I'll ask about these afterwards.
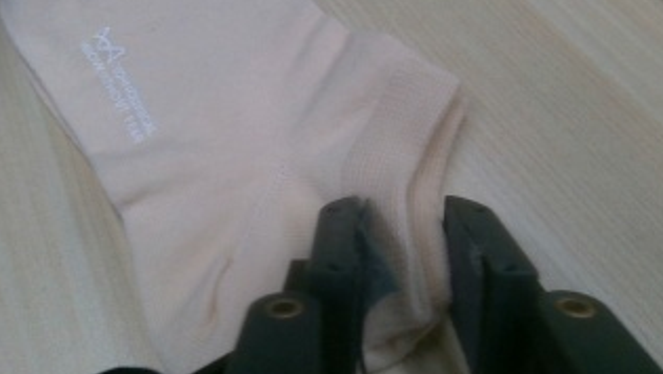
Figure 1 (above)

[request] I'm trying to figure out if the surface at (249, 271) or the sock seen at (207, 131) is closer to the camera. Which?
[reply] surface at (249, 271)
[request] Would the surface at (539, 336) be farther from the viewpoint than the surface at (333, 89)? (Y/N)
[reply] N
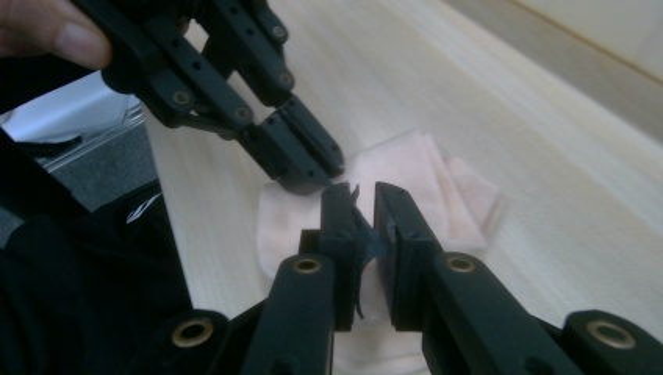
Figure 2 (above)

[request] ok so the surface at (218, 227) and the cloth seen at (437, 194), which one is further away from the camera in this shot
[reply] surface at (218, 227)
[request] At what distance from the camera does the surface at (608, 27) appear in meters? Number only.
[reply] 0.174
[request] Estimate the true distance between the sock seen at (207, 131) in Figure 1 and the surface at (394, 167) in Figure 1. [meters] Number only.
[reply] 0.063
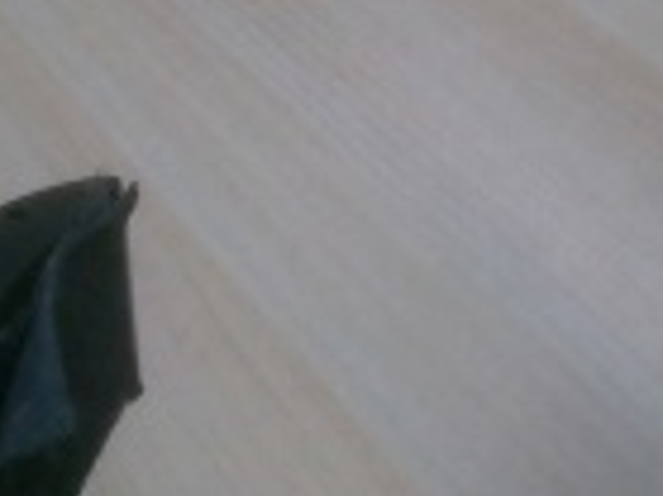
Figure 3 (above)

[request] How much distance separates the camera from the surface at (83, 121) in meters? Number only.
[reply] 0.208
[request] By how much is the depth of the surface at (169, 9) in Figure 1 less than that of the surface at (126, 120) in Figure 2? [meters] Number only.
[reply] 0.997
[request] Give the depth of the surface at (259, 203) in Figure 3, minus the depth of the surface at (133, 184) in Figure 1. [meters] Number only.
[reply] 0.056
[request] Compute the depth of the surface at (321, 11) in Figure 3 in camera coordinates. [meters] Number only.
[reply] 0.205
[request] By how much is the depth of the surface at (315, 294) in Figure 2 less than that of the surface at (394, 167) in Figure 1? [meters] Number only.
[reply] 0.042
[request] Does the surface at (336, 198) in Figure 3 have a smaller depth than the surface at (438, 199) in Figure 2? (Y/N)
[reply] N
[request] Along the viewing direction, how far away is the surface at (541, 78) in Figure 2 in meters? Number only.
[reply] 0.186
